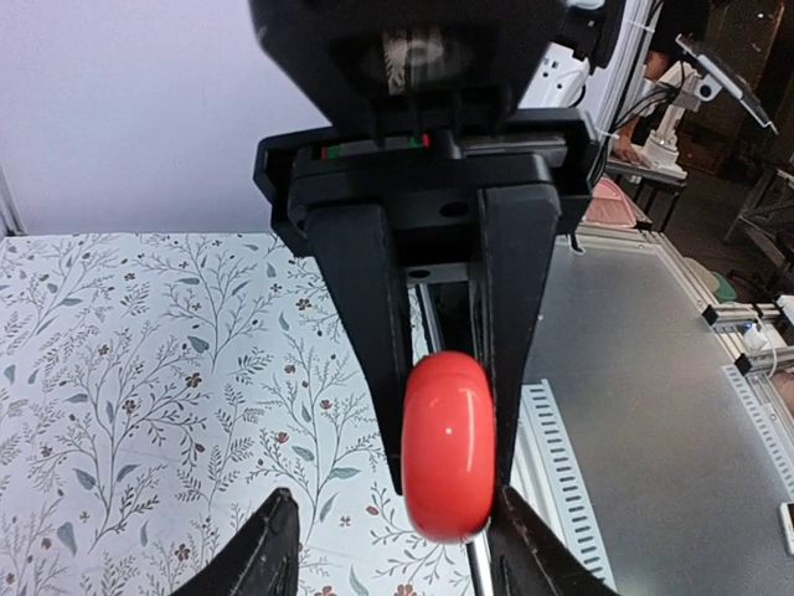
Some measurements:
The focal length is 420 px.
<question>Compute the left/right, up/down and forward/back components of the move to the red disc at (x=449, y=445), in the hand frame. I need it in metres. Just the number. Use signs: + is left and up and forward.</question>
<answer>(-0.011, +0.023, -0.001)</answer>
